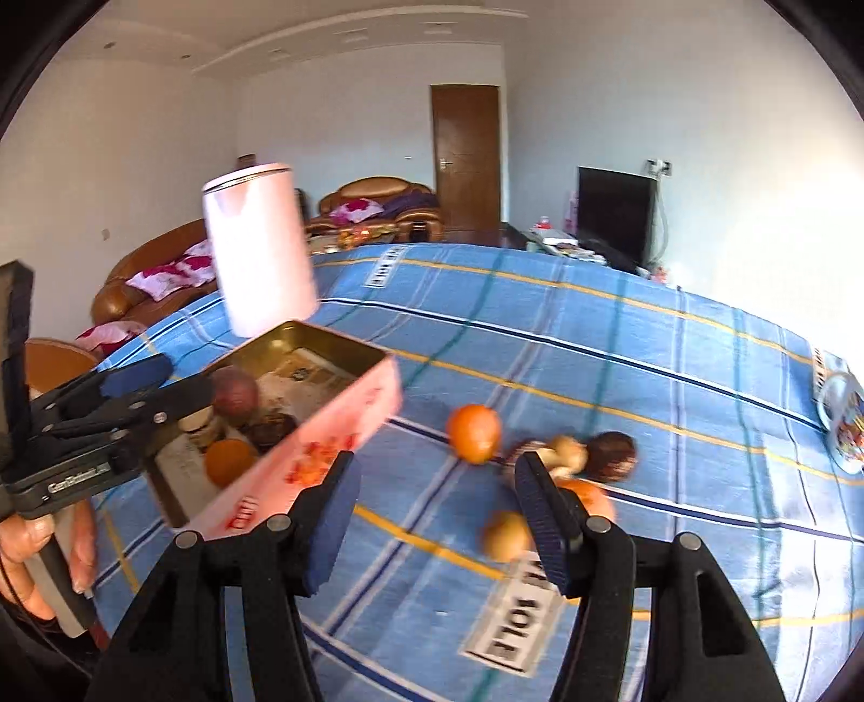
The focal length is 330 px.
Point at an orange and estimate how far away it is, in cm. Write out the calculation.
Pixel: (475, 425)
Opposite edges: (464, 459), (482, 405)
Span in pixels = sqrt((482 - 464)^2 + (459 - 405)^2) = 57 px
Actual span ≈ 3.7 cm
Distance from the camera = focal length * actual span / span in pixels = 330 * 3.7 / 57 = 21.4 cm
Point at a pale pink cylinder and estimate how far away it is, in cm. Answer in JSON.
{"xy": [256, 233], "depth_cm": 32.7}
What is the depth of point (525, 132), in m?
2.834
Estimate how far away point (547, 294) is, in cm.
35.5
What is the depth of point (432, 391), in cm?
27.9
